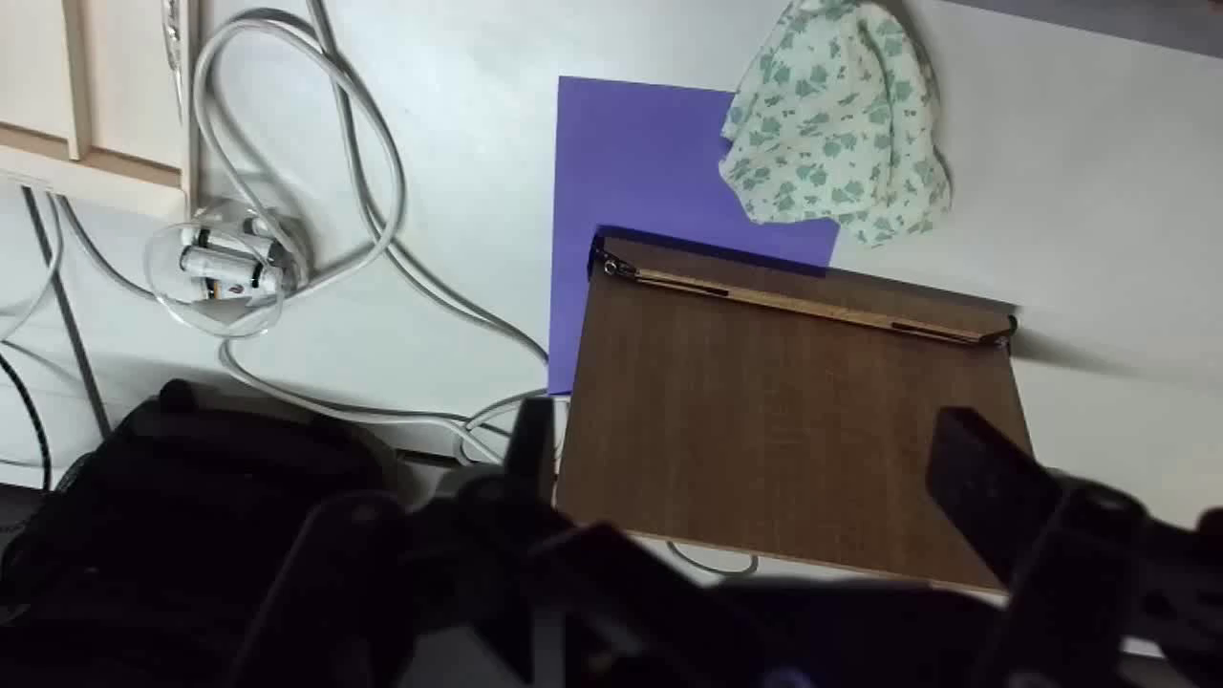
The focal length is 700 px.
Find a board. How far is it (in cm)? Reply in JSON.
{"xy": [784, 392], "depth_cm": 59.6}
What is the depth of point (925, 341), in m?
0.652
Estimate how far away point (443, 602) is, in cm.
11.6
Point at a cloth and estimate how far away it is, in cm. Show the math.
Position in the image: (836, 123)
Edge pixels: (722, 123), (939, 123)
Size in the image = 939 − 722 = 217 px
True size ≈ 16.7 cm
Distance = focal length × true size ÷ size in the image = 700 × 16.7 ÷ 217 = 53.9 cm
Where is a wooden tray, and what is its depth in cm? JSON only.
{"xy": [105, 177], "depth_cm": 61.3}
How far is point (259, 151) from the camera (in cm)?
62.1
